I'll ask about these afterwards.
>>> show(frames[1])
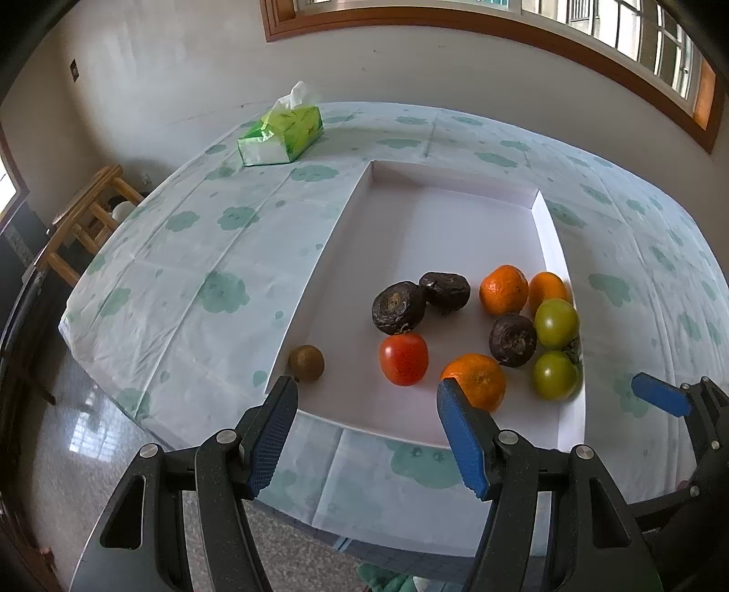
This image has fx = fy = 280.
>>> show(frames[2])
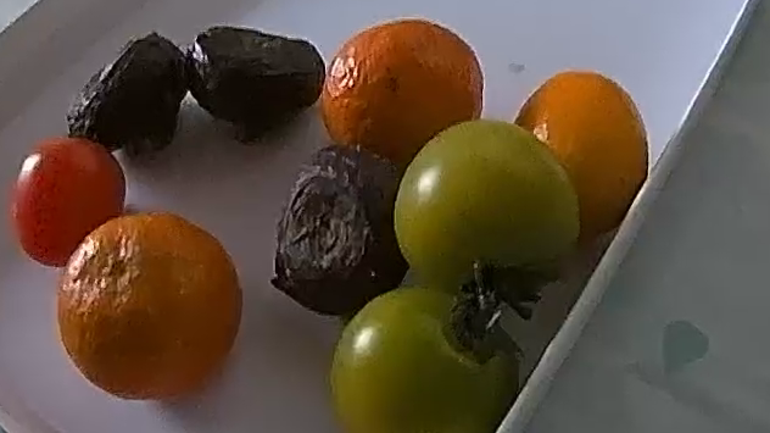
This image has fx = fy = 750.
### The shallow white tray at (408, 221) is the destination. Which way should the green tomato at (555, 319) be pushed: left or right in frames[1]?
left

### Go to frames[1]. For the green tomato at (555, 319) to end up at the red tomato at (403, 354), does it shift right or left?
left

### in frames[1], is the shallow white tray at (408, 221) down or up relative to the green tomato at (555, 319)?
up

